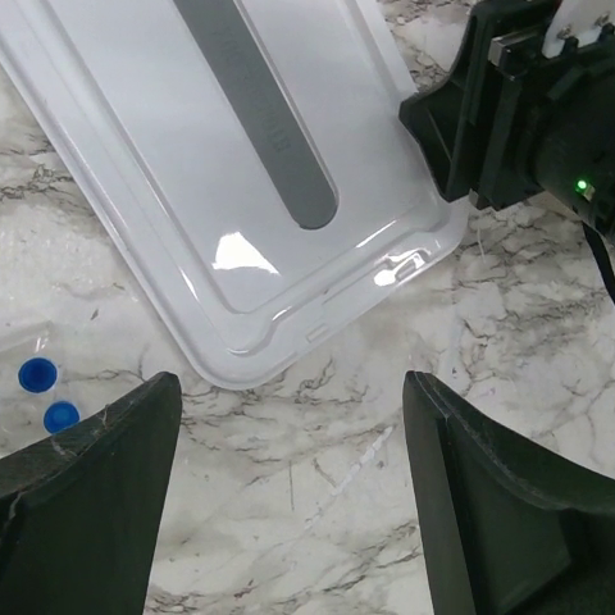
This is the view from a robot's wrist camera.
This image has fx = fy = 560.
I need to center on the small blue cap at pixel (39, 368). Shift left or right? left
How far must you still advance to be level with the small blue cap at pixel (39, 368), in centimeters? 3.9 centimeters
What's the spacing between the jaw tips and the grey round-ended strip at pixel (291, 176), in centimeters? 21.7 centimeters
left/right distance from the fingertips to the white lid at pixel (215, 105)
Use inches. 2.0 inches left
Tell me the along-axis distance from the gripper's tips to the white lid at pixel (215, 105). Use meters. 0.211 meters
